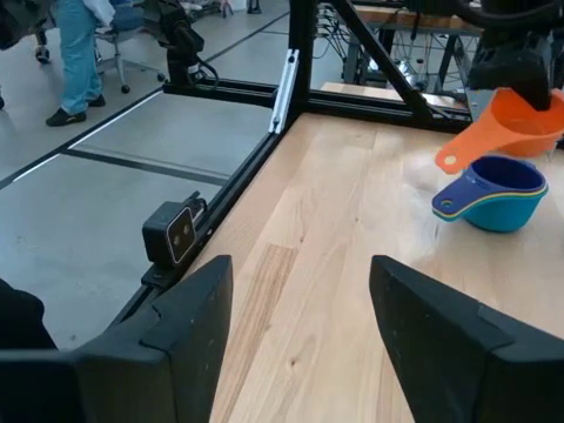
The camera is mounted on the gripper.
Question: How far is pixel 187,141 away from pixel 133,252, in feet? Just the number.
Answer: 3.4

Question: Quick check: how far is pixel 396,284 from pixel 524,337, in feet? Just the number.
Answer: 0.1

Question: What distance separates pixel 106,291 from pixel 87,135, in feet? Just the number.
Answer: 4.6

Question: Say the depth of pixel 87,135. (in feet) Just the number.
Answer: 7.8

